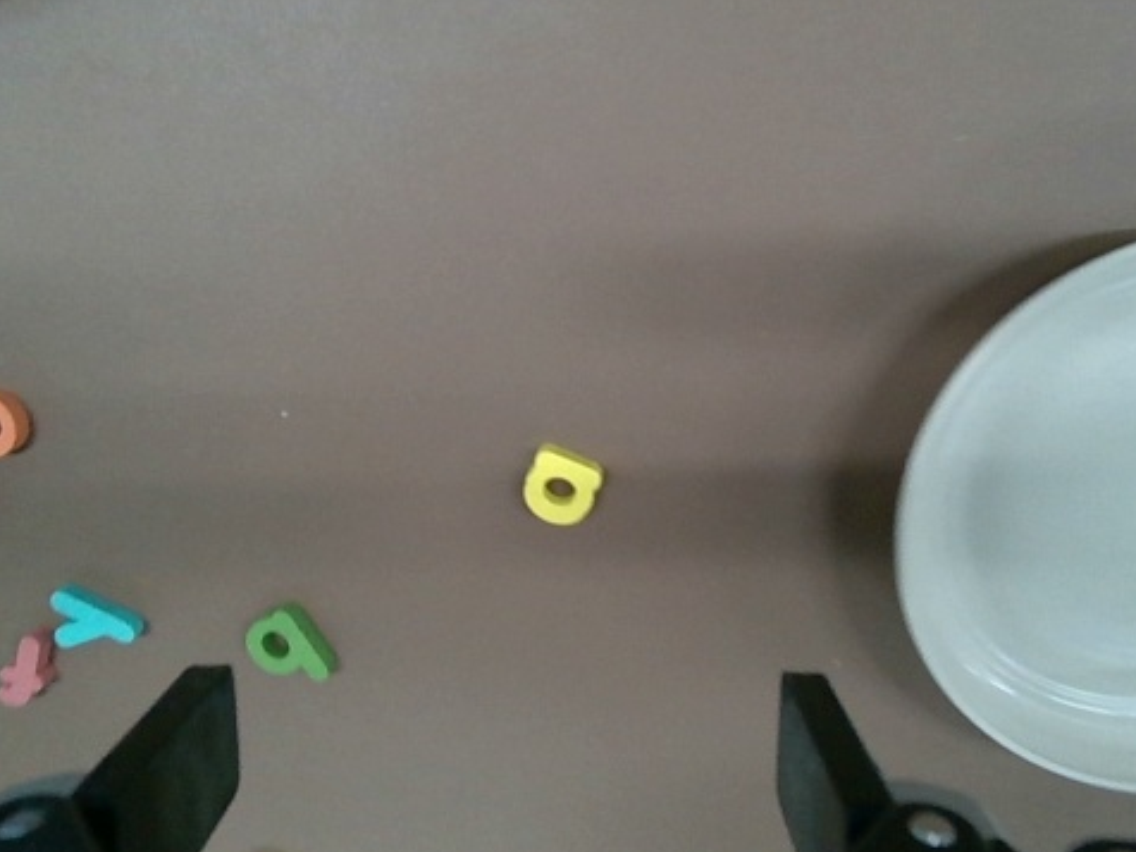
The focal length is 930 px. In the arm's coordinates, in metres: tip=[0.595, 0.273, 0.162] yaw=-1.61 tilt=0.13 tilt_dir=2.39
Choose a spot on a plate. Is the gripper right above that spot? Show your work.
Plate: pixel (1113, 538)
Where the gripper would land: (581, 424)
Gap right in the image: about 0.185 m
Gap up in the image: about -0.039 m
Image right, in the arm's axes = (cos(yaw), sin(yaw)) = (cos(-1.61), sin(-1.61)) = (-0.039, -0.999)
Image up, in the arm's axes = (-sin(yaw), cos(yaw)) = (0.999, -0.039)
Move = gap right * image right + gap up * image up = 0.185 * (-0.039, -0.999) + (-0.039) * (0.999, -0.039) = (-0.046, -0.183) m
Goal = tip + move = (0.595, 0.273) + (-0.046, -0.183) = (0.549, 0.090) m
Length of the move = sqrt((-0.046)^2 + (-0.183)^2) = 0.189 m
Lined up (within 0.02 m)? 0.189 >= 0.02, so no
